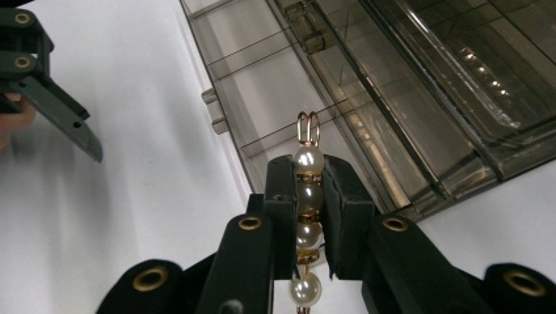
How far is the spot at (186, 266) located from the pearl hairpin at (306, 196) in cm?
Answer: 12 cm.
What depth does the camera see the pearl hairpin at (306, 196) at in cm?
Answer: 9 cm.
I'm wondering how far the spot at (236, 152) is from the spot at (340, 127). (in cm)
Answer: 7 cm.
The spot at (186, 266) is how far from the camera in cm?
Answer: 18 cm.
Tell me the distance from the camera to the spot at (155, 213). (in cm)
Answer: 19 cm.
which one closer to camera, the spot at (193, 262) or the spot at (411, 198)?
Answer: The spot at (411, 198).
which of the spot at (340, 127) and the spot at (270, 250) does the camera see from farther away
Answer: The spot at (340, 127).
